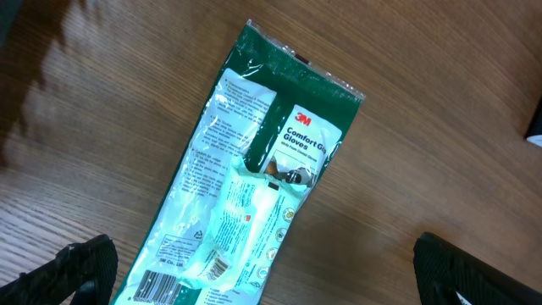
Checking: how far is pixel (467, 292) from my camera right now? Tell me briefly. Pixel (467, 292) lies at roughly 65 millimetres from the camera.
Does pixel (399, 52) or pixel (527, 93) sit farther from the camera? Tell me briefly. Ranking pixel (399, 52) and pixel (527, 93) by depth, the farther comes out as pixel (527, 93).
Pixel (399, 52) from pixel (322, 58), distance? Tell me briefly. Pixel (322, 58) lies at a distance from pixel (399, 52) of about 92 millimetres.
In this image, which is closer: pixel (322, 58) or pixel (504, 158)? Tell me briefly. Comparing pixel (322, 58) and pixel (504, 158), the smaller distance from the camera belongs to pixel (322, 58).
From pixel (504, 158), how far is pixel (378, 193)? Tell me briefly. A string stretched from pixel (504, 158) to pixel (378, 193) would measure 191 millimetres.
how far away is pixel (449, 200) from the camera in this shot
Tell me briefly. The range from the camera to pixel (449, 200) is 343 millimetres.
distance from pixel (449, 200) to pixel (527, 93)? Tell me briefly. The estimated distance from pixel (527, 93) to pixel (449, 200) is 173 millimetres.
